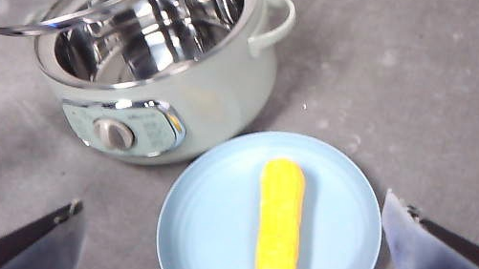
Q: Where does the light-blue plate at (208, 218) lie vertically with respect to the gripper's line of approach, according to the wrist camera?
A: 6.3 inches down.
Q: Camera view: the yellow corn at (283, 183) left or right of the gripper?
A: Right.
Q: How far forward until the jaws are level with the yellow corn?
A: About 9.0 inches.
Q: In image terms, is the light-blue plate left of the end effector?
A: Yes.
Q: Along the approach direction, how far must the gripper still advance to reach the light-blue plate?
A: About 9.5 inches.
